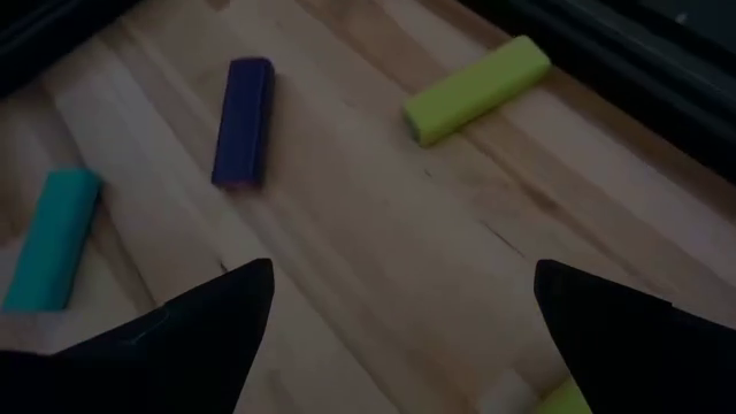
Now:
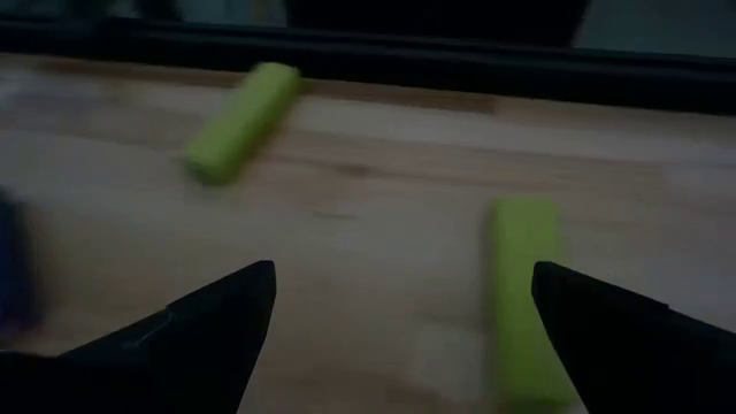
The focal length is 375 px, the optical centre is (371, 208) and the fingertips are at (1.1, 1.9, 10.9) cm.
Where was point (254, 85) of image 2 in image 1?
[501, 61]
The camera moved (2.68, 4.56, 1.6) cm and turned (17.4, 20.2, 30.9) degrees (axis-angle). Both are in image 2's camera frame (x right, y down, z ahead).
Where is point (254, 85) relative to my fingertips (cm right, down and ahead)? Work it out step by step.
Match in image 1: (501, 61)
Lens distortion: small
With the camera's turn undone = (501, 61) rotated by (-17.4, -20.2, -30.9) degrees = (310, 173)
Shift in y = 173 - 85 = 88 px
Pixels from centre = 173 - 208 = -35 px
Depth = (focal length * move down - pixels from centre * move ahead) / shift = (375 * 4.56 - (-35) * 1.6) / 88 = (1710 - (-56)) / 88 = 1766 / 88 = 20.1 cm
Right of the camera = (x - centre x) * depth / focal length = (254 - 371) * 20.1 / 375 = -6.3 cm
Down from the camera = (y - centre y) * depth / focal length = (85 - 208) * 20.1 / 375 = -6.6 cm
Offset = (right, down, depth) - fingertips = (-6.3, -6.6, 20.1) - (1.1, 1.9, 10.9) = (-7.4, -8.5, 9.2) cm
Between the fingers? no
